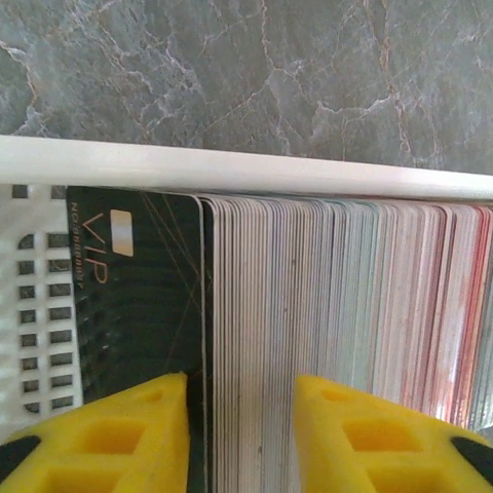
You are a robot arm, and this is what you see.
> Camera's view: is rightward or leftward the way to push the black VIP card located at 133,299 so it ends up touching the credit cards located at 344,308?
rightward
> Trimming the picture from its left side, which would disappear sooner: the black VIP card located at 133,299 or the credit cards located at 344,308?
the black VIP card
